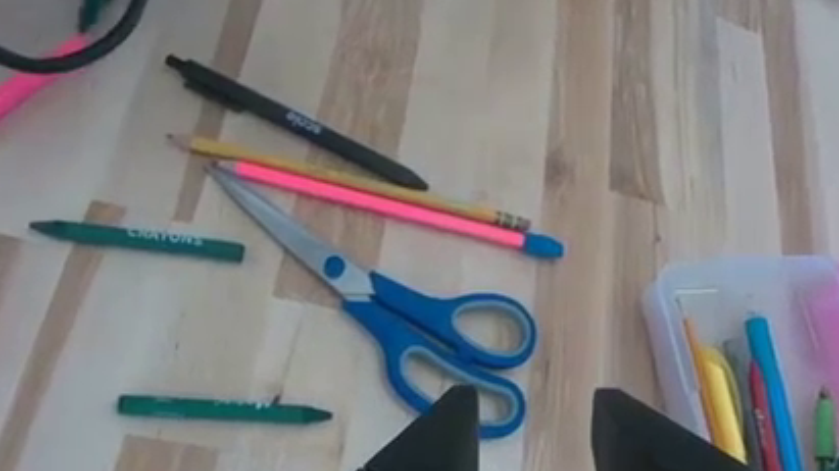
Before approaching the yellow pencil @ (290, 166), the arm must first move 10.3 centimeters left and 0.0 centimeters up.
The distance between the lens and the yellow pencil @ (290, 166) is 33.2 centimeters.
